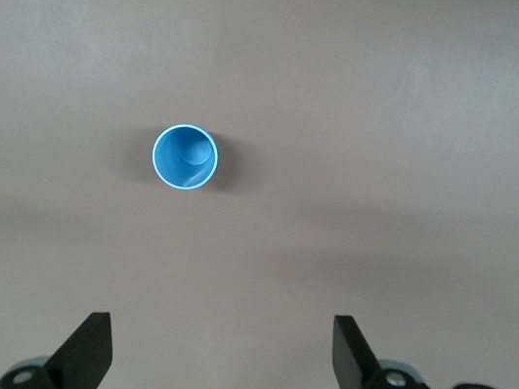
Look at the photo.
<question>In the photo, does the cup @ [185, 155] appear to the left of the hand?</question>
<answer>Yes</answer>
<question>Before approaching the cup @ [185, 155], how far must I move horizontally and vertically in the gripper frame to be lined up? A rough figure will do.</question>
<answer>3 in left; 2 in up</answer>
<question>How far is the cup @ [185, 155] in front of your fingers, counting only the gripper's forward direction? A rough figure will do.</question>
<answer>Around 16 in</answer>
